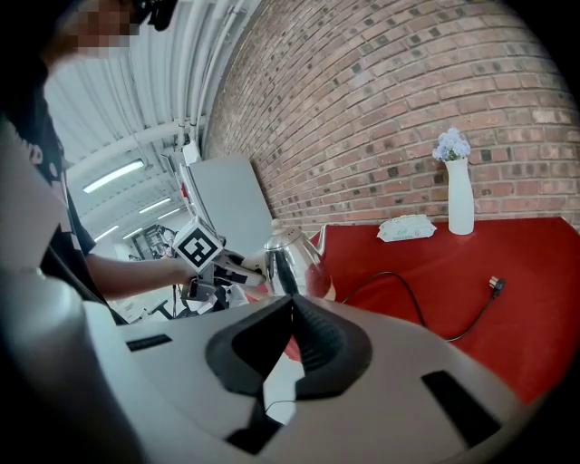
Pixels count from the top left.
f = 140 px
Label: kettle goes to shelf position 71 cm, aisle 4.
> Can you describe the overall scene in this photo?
A wide-angle gripper camera looks across a red-topped table set against a brick wall, with a shiny metal kettle, a white packet, a vase of flowers and a black cable with a plug. On the left, a person is holding a device with a black-and-white square marker on it. Behind them is an indoor space with a white ceiling, pipes and strip lights.
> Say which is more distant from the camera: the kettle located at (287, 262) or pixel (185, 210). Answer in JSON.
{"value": "pixel (185, 210)"}
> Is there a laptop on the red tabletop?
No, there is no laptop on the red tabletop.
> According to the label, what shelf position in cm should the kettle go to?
The kettle should go to shelf position 71 cm.
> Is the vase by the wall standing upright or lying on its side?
The vase is standing upright.
